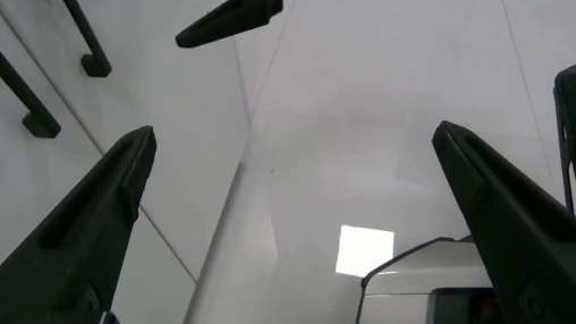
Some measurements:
Q1. depth from camera for the spot at pixel column 102, row 176
A1. 103 mm.

Q2. Tell me if the spot at pixel column 333, row 48 is nearer to the camera than 1700 mm. (Y/N)
A2. Y.

Q3. What's the camera depth reading for the spot at pixel column 365, row 40?
A3. 1290 mm.

Q4. Please tell me the depth of the spot at pixel column 298, row 59 as seen from the camera.
A4. 1264 mm.

Q5. Depth of the spot at pixel column 481, row 58 from the viewer?
A5. 1186 mm.

Q6. In the actual world, the spot at pixel column 365, row 40 is how far from the spot at pixel column 333, row 48?
A6. 114 mm.

Q7. Out of the spot at pixel column 87, row 85 and the spot at pixel column 102, row 237, which one is the farther away?
A7. The spot at pixel column 87, row 85.

Q8. Can you estimate how far the spot at pixel column 102, row 176 is from the spot at pixel column 298, row 59?
A8. 1216 mm.

